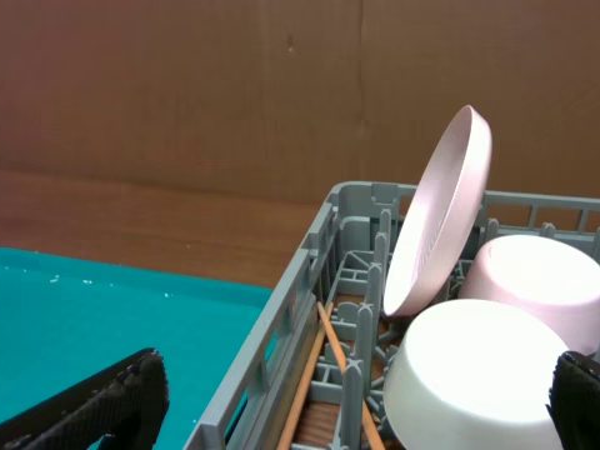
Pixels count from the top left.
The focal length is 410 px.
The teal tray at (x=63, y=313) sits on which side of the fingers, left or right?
Left.
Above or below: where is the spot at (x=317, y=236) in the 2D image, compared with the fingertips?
Above.
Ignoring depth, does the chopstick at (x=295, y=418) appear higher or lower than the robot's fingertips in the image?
Lower.
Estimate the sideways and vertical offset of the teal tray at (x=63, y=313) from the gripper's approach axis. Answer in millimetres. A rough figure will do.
289 mm left / 171 mm down.
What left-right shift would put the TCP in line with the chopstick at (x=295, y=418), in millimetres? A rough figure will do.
42 mm left.
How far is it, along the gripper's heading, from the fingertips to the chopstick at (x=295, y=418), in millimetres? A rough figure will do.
119 mm.
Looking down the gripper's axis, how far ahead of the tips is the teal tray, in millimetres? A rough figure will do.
245 mm.
